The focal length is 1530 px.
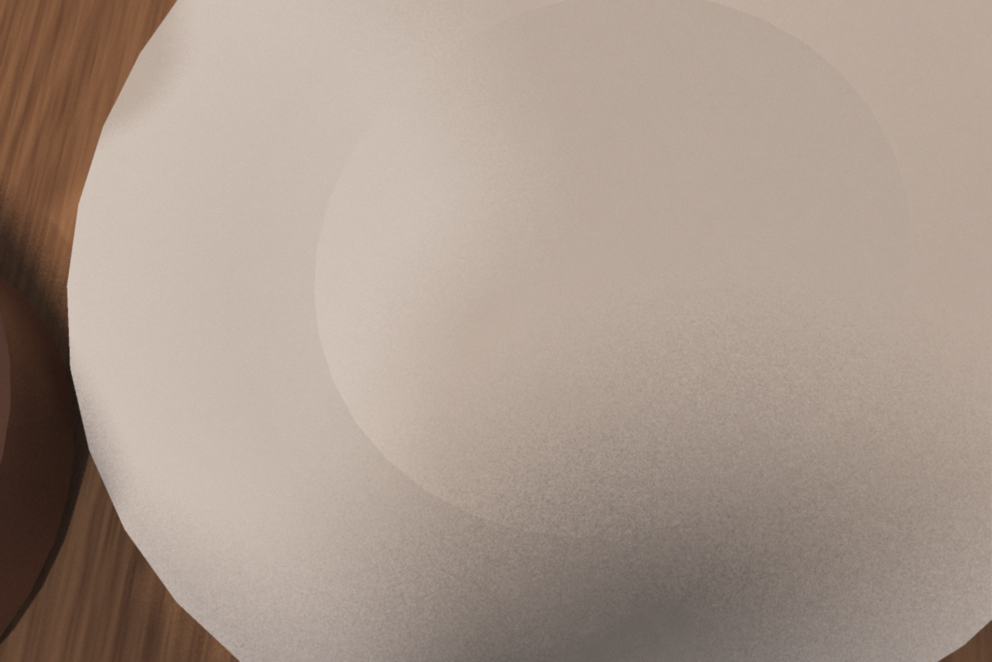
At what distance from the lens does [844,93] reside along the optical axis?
12.55 inches

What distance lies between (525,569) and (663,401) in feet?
0.140

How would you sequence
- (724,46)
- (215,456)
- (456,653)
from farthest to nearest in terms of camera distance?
(724,46) → (215,456) → (456,653)

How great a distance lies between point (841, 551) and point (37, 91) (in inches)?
8.72

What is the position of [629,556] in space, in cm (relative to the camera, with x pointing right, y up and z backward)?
(2.5, -4.2, -28.9)

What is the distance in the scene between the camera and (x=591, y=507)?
0.971 feet

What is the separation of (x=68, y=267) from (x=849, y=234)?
0.174 meters

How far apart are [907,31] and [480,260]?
100 mm

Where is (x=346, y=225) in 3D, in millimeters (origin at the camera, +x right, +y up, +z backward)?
(-32, 23, -333)

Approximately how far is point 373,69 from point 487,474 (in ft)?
0.327

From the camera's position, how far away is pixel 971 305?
0.290m

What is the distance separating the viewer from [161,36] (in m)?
0.338

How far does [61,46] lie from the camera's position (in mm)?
376

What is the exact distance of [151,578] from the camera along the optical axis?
315mm

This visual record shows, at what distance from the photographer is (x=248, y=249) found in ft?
1.084

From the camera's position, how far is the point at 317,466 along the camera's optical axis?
30.8cm

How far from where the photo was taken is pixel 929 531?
268 millimetres

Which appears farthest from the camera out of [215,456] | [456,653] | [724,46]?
[724,46]

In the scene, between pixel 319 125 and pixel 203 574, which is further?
pixel 319 125

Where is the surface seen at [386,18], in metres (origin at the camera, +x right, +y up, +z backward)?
(-0.025, 0.071, -0.346)

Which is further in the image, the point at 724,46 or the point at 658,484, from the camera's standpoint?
the point at 724,46

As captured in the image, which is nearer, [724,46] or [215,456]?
[215,456]

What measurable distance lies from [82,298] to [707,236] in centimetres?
12.9
